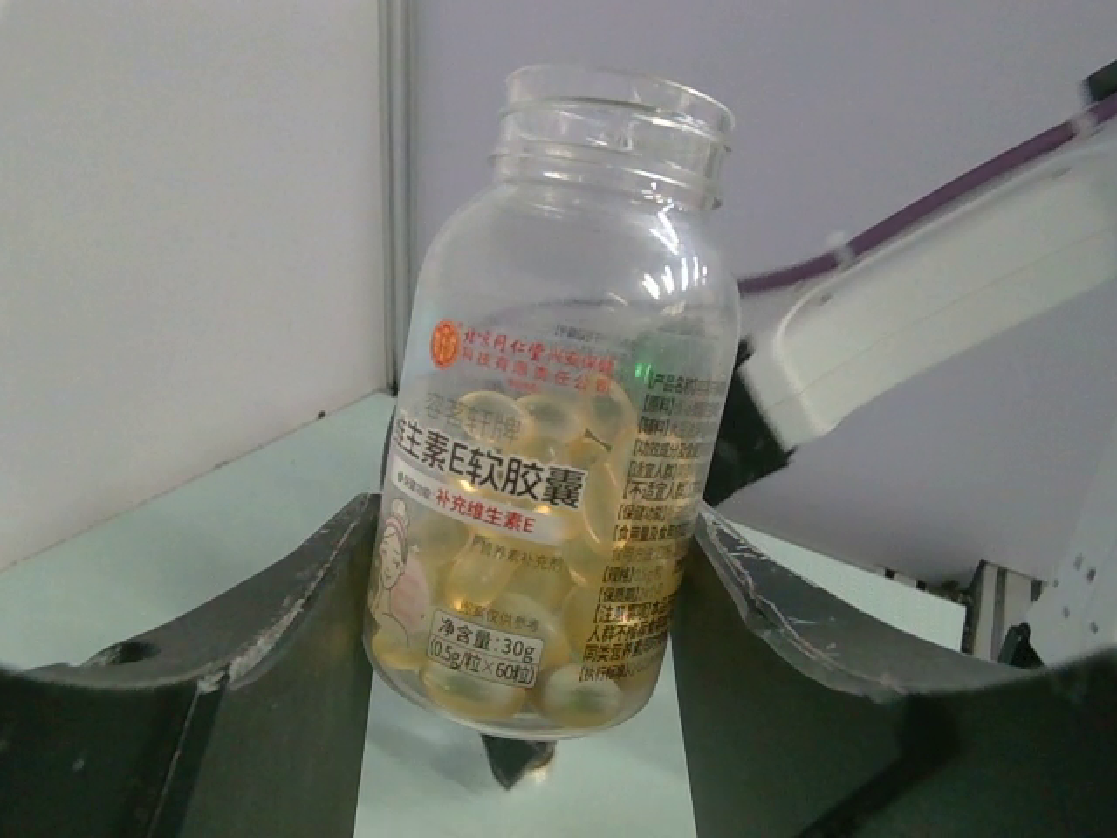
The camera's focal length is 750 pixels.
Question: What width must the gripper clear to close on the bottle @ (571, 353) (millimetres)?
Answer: 46 millimetres

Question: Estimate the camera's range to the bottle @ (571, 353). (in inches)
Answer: Approximately 3.8 inches.

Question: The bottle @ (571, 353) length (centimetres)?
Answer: 9.0 centimetres, roughly.

